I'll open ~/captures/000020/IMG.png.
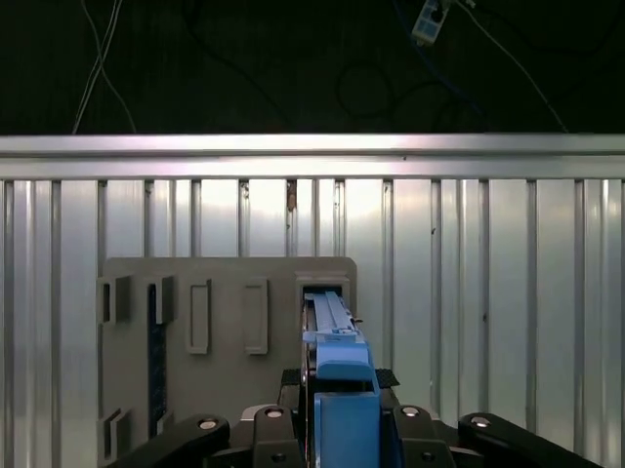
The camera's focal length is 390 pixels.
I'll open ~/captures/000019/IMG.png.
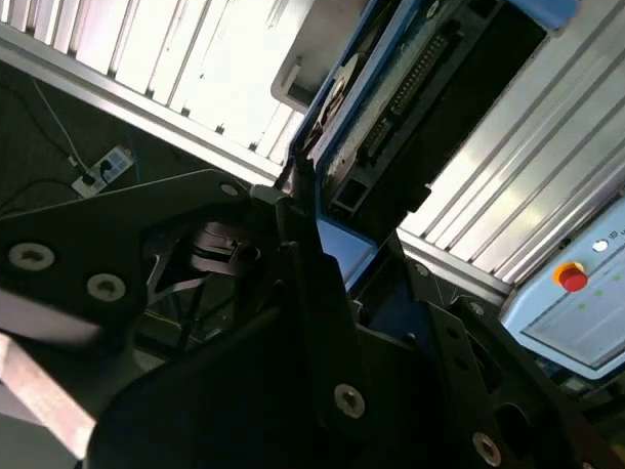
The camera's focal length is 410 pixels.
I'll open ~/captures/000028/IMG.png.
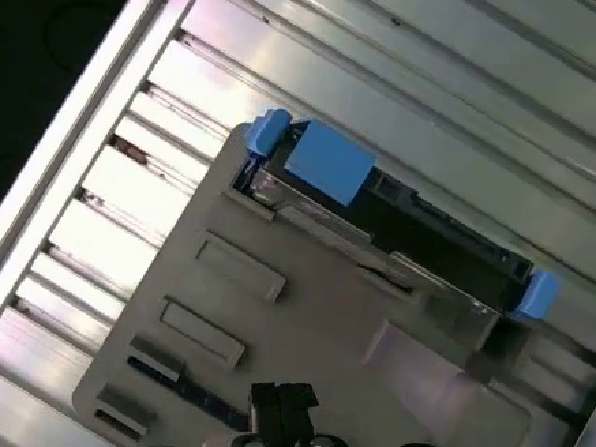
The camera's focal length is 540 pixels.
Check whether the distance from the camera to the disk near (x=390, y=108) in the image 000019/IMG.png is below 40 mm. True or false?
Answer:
False.
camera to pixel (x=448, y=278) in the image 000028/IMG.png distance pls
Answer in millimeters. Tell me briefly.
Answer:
About 195 mm from the camera.
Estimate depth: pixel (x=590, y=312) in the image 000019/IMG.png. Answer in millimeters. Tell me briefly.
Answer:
Around 545 mm.
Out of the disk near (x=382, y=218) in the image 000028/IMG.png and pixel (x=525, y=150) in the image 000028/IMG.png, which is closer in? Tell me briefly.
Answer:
The disk near (x=382, y=218) in the image 000028/IMG.png, it seems.
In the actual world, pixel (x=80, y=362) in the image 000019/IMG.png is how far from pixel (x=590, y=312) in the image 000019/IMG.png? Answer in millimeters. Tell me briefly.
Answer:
roughly 639 mm
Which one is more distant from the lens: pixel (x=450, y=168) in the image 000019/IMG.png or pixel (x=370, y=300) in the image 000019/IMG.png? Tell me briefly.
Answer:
That's pixel (x=450, y=168) in the image 000019/IMG.png.
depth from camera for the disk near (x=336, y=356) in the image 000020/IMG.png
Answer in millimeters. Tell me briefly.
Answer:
Approximately 127 mm.
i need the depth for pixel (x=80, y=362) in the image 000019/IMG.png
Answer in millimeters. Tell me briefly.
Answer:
62 mm, roughly.
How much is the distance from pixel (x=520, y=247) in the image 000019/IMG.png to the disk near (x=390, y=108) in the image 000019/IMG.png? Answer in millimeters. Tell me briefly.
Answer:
The distance is about 491 mm.
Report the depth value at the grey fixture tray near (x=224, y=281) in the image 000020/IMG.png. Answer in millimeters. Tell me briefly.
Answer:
That's 312 mm.
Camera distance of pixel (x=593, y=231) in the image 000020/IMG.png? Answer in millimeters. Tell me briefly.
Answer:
It's 317 mm away.
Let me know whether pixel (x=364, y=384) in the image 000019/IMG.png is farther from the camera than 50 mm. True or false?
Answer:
True.
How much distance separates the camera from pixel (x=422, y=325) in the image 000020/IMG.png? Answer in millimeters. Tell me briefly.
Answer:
It's 319 mm away.
